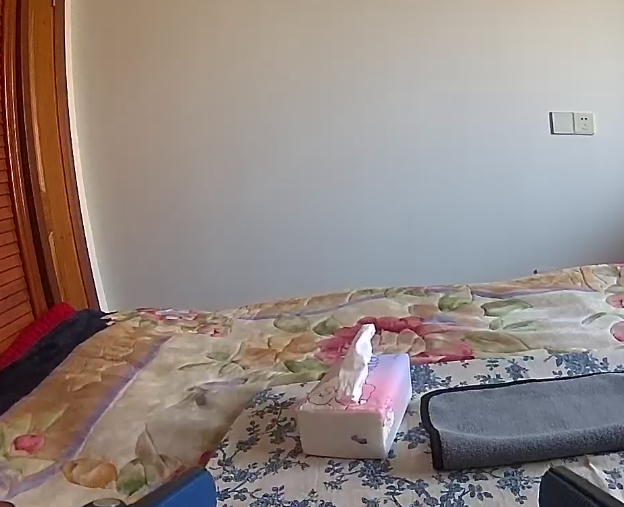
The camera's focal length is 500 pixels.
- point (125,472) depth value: 0.53 meters.
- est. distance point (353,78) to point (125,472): 1.54 meters.
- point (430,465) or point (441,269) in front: Point (430,465).
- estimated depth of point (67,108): 1.87 meters.
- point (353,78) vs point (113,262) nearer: Point (353,78).
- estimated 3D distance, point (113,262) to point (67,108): 0.69 meters.
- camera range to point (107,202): 1.96 meters.
